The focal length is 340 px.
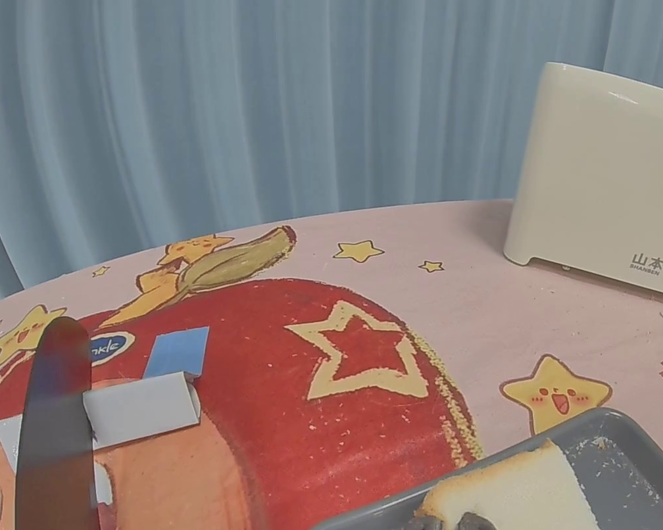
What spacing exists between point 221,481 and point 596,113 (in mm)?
303

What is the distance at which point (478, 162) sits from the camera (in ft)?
3.002

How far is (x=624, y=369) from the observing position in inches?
5.72

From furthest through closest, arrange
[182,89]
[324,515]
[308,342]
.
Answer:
[182,89], [308,342], [324,515]

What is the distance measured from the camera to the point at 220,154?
79.8 centimetres

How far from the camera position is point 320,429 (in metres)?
0.149

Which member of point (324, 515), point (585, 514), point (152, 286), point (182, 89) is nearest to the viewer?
point (585, 514)

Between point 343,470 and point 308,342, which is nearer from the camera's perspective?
point 343,470

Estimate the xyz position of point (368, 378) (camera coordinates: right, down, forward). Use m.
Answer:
(0.018, 0.059, 0.173)

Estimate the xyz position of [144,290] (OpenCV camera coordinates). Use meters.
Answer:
(-0.162, 0.016, 0.295)

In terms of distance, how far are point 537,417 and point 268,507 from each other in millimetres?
130

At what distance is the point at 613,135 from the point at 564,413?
0.628ft

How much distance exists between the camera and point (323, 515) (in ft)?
0.367

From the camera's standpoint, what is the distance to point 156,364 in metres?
0.207

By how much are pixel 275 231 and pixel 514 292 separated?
238mm

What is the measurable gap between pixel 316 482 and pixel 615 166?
0.268m

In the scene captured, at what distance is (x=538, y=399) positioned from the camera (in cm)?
14.1

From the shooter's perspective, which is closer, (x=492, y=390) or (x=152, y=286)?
(x=492, y=390)

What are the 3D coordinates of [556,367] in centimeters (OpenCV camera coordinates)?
(12.4, 5.4, 15.7)

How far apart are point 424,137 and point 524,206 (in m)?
0.678

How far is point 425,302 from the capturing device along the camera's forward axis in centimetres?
22.7

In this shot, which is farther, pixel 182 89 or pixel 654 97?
pixel 182 89

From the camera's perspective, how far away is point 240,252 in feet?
1.086
